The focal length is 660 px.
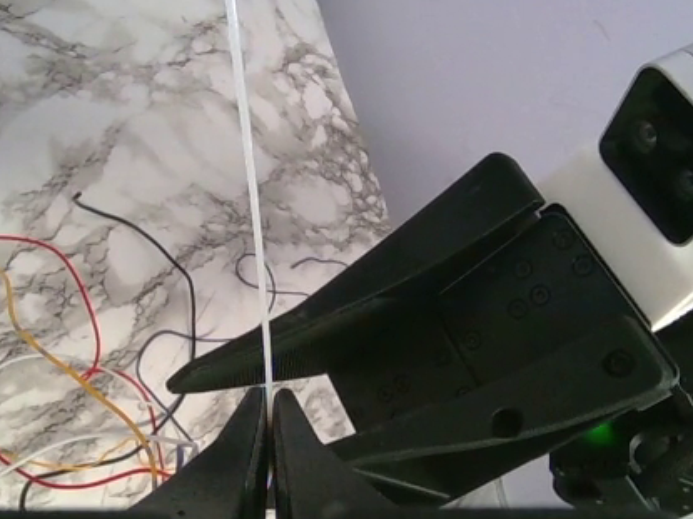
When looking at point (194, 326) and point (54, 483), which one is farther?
point (194, 326)

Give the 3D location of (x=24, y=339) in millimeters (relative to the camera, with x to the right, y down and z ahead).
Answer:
(-185, 45, 355)

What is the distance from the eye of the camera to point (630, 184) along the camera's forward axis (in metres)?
0.202

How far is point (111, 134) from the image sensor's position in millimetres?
454

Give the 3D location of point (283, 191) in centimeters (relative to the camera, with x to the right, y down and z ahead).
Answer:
(-6.0, -6.3, 61.7)

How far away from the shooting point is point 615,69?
728 mm

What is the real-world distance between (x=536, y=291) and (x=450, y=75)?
0.646 metres

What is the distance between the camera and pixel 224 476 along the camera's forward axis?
0.288 ft

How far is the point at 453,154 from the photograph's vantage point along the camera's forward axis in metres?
0.826

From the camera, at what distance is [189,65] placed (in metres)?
0.547

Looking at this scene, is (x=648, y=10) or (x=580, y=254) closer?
(x=580, y=254)

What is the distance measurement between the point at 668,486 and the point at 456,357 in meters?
0.145

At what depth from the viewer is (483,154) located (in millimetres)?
808

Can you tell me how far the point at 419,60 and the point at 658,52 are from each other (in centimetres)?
25.4

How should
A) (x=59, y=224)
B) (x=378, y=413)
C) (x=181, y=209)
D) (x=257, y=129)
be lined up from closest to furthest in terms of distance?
1. (x=378, y=413)
2. (x=59, y=224)
3. (x=181, y=209)
4. (x=257, y=129)

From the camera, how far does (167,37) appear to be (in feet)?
1.748

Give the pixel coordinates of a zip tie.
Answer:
[256, 217]

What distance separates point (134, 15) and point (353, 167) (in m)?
0.306
